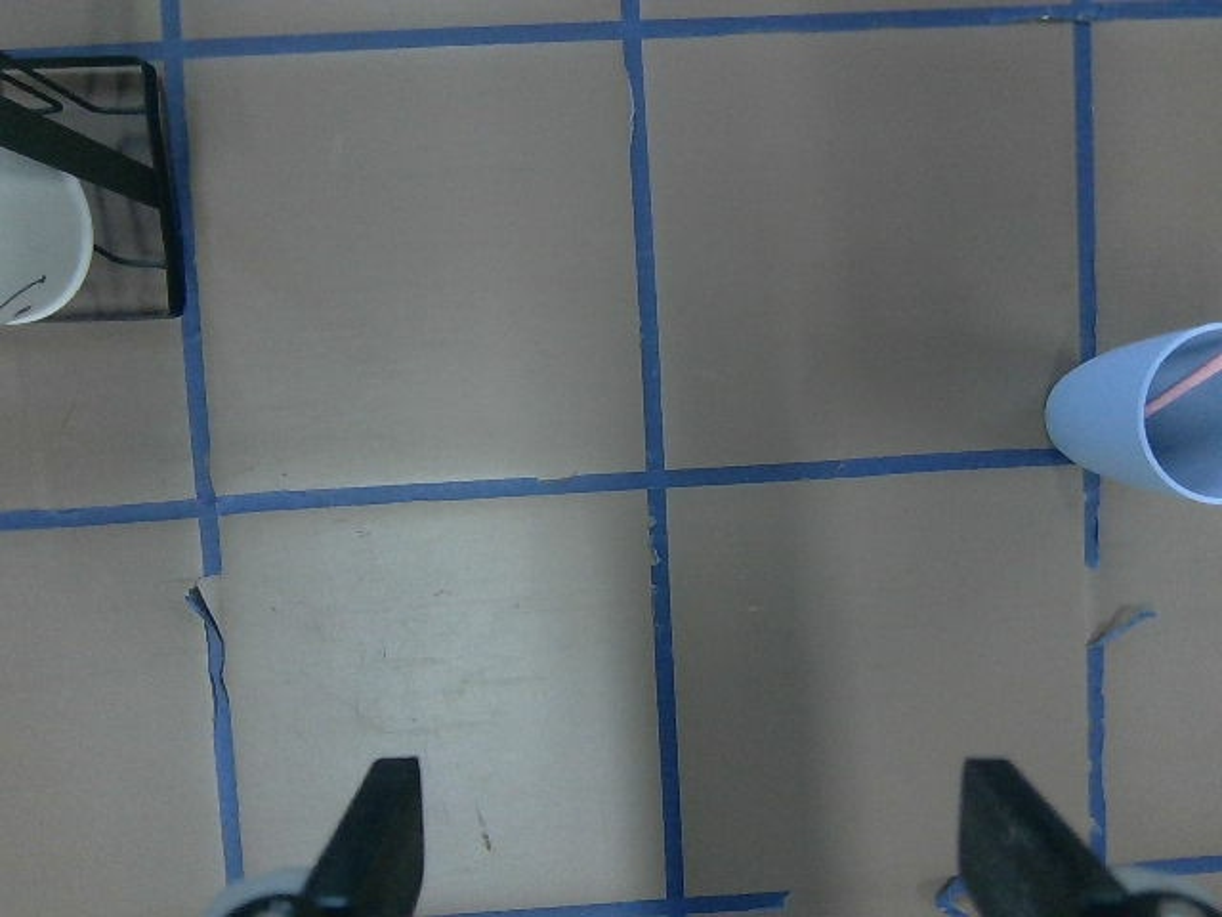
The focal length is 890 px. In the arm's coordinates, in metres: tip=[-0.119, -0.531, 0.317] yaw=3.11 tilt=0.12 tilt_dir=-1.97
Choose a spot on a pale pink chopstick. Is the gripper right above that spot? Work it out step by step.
Pale pink chopstick: at (1177, 392)
Where the gripper would land: (619, 563)
Error right in the image: about 0.270 m
Error up in the image: about 0.086 m
Image right, in the arm's axes = (cos(yaw), sin(yaw)) = (cos(3.11), sin(3.11)) = (-1.000, 0.032)
Image up, in the arm's axes = (-sin(yaw), cos(yaw)) = (-0.032, -1.000)
Move = error right * image right + error up * image up = 0.270 * (-1.000, 0.032) + 0.086 * (-0.032, -1.000) = (-0.273, -0.077) m
New position = tip + move = (-0.119, -0.531) + (-0.273, -0.077) = (-0.392, -0.608) m
Distance to move = sqrt((-0.273)^2 + (-0.077)^2) = 0.284 m
Lined up (within 0.02 m)? 0.284 >= 0.02, so no
